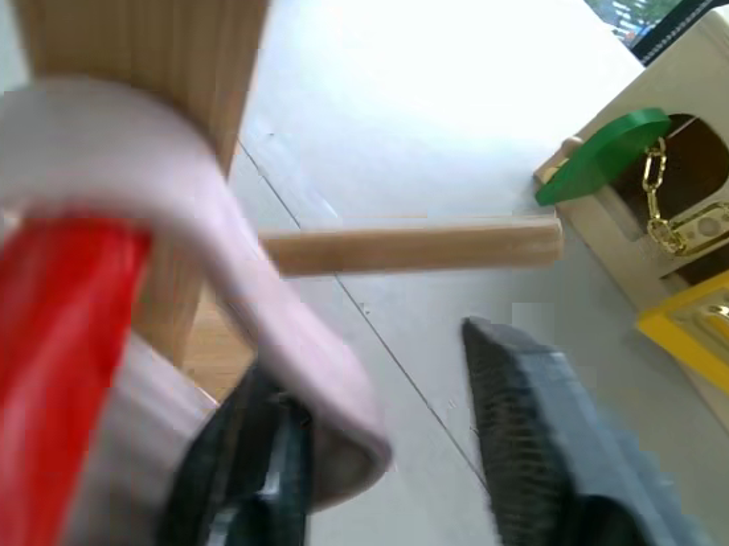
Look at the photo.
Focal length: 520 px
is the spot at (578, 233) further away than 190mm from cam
Yes.
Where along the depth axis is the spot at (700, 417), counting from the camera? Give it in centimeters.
32.5
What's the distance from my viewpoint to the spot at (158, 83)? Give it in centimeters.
6.5
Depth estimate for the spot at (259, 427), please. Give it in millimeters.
65
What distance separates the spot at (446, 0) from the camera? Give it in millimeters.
412
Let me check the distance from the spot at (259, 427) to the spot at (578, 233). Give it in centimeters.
32.6
